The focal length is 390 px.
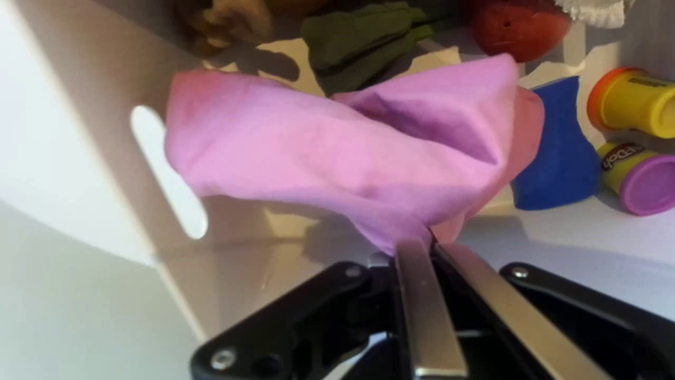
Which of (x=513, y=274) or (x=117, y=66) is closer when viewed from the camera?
(x=513, y=274)

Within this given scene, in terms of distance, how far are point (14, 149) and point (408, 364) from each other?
0.48 metres

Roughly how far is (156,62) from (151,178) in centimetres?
8.6

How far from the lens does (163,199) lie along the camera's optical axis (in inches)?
10.09

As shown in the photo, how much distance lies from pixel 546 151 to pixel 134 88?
31.6 cm

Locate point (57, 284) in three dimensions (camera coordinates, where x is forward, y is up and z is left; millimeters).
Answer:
(465, -112, 339)

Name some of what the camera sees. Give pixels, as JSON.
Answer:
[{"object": "pink cloth", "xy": [327, 142]}]

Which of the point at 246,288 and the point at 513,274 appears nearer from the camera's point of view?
the point at 513,274

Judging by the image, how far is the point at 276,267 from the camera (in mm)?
412

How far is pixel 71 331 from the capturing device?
0.44 m

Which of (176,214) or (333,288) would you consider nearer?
(333,288)

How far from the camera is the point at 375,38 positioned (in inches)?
10.46

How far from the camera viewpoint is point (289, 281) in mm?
399

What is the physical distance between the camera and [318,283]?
112mm

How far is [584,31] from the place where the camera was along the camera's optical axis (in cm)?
29.2

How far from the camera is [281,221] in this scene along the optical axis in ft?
1.38

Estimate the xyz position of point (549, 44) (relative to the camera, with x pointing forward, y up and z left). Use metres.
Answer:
(0.256, 0.098, -0.138)

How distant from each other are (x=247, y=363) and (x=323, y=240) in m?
0.34
